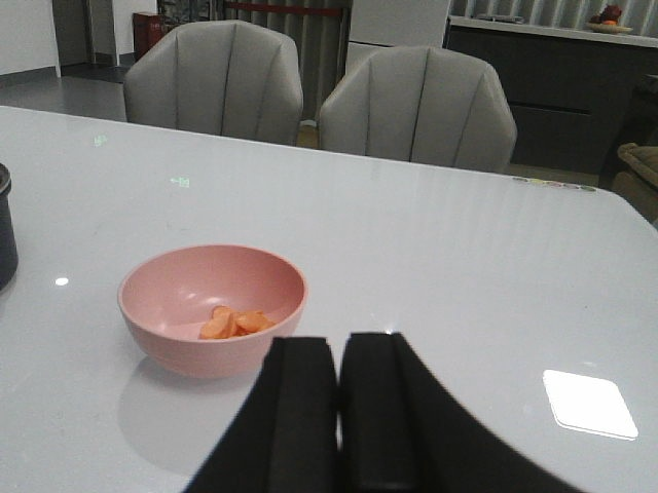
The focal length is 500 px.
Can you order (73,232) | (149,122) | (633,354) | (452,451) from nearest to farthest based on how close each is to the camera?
1. (452,451)
2. (633,354)
3. (73,232)
4. (149,122)

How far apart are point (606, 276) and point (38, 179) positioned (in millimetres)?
717

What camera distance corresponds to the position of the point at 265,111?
134.3cm

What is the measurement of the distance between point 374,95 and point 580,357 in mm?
974

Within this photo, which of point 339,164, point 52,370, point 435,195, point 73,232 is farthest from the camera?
point 339,164

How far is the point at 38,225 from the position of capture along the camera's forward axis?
560 millimetres

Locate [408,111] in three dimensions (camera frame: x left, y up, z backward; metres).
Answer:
(-0.213, 0.318, -1.308)

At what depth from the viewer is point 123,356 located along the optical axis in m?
0.384

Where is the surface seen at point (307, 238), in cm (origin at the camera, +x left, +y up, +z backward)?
(2.1, -0.5, -59.4)

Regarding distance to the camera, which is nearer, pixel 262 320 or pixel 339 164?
pixel 262 320

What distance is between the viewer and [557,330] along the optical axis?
0.473m

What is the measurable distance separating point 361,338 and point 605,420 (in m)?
0.342

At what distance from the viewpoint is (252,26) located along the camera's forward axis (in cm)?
138.8

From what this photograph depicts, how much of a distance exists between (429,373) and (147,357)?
33.2cm

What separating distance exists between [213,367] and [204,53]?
1217mm

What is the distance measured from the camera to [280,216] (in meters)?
0.644

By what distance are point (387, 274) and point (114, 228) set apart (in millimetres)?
308

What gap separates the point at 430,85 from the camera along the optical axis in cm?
129.0

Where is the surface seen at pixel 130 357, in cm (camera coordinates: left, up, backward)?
(14.7, -9.3, -38.3)

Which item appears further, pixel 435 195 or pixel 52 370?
pixel 435 195

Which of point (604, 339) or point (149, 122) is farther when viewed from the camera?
point (149, 122)

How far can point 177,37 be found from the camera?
1363mm

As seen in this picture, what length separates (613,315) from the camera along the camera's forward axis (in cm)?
50.6
